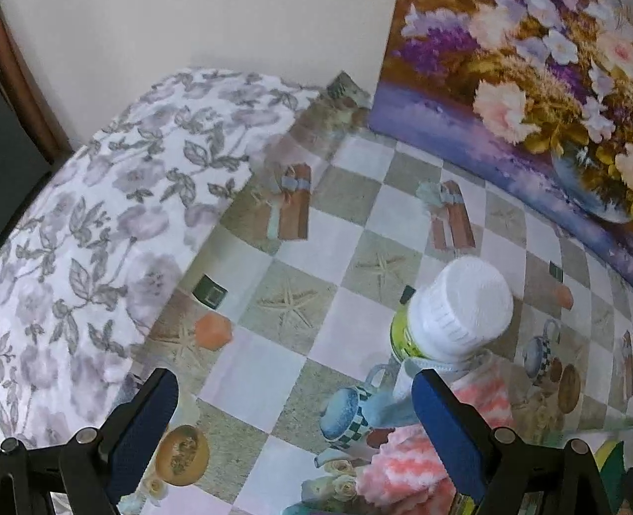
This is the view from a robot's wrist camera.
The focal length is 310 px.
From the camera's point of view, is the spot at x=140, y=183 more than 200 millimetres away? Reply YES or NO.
YES.

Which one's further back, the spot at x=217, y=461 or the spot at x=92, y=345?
The spot at x=92, y=345.

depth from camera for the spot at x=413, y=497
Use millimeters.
155 millimetres.

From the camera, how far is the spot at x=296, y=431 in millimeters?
197 millimetres.

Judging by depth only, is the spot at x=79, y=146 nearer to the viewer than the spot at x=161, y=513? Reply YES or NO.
NO.

